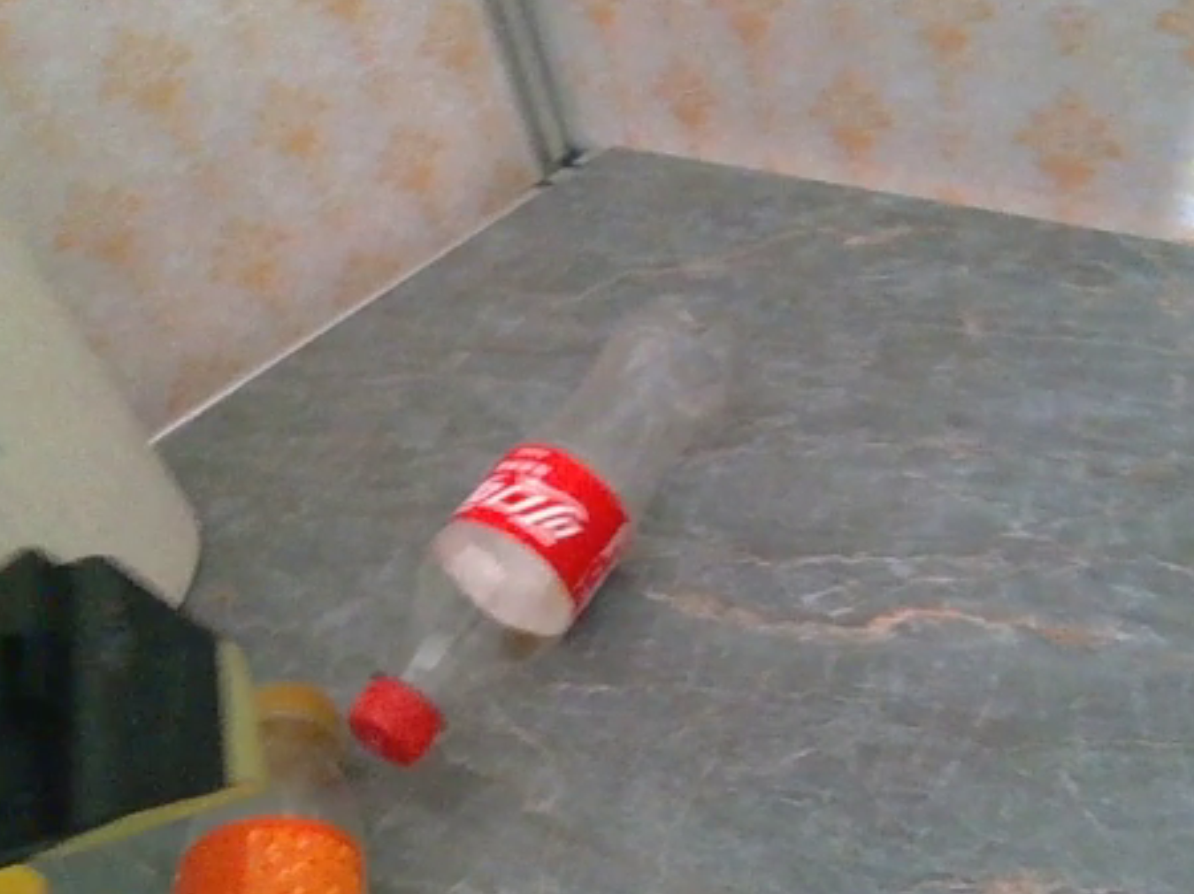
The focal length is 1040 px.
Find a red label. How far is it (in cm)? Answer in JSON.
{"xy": [542, 500], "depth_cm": 38.9}
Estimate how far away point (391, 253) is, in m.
0.779
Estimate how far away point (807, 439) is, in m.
0.469
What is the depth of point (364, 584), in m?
0.474
